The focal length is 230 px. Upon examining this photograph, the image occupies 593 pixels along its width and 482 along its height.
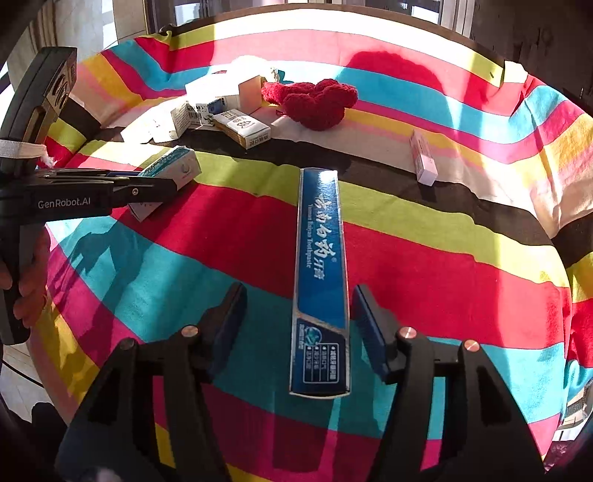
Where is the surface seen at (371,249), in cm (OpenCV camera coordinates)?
(4.7, 1.2, 14.4)

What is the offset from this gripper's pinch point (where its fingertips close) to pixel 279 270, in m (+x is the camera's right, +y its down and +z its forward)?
(-0.013, -0.013, 0.005)

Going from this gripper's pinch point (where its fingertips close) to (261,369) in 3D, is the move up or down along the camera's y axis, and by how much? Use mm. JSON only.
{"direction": "down", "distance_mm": 34}

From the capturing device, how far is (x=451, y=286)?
125mm

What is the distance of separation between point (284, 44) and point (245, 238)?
0.371 meters

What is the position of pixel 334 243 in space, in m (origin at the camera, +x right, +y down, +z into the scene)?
(0.017, 0.006, 0.109)

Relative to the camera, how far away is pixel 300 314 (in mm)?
88

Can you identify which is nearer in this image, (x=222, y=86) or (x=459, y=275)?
(x=459, y=275)

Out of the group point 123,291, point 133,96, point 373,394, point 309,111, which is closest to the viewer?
point 373,394

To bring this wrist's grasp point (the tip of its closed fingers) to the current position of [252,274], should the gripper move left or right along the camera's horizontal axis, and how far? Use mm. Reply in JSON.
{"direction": "left", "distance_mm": 29}

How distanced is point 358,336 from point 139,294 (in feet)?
0.456

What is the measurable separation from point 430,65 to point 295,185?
1.068 ft

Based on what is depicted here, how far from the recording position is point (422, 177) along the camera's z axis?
0.599 feet

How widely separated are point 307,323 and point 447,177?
0.205 meters

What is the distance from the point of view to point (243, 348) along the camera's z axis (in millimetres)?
106

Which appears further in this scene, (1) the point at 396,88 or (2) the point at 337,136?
(1) the point at 396,88

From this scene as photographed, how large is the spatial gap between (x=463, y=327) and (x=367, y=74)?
368 millimetres

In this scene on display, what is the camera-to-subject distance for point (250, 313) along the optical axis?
0.118 meters

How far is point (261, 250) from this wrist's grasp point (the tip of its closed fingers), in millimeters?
37

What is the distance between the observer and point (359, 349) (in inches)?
4.15

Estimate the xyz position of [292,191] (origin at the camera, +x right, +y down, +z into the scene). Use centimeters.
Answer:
(-0.5, -3.0, 17.3)

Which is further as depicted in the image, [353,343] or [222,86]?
[222,86]

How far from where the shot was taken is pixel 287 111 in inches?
8.62

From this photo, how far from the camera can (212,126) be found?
25.0 centimetres

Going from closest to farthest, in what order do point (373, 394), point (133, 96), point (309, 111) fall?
point (373, 394) → point (309, 111) → point (133, 96)

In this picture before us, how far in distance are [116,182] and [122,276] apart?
6.9 centimetres

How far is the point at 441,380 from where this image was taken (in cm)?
8.9
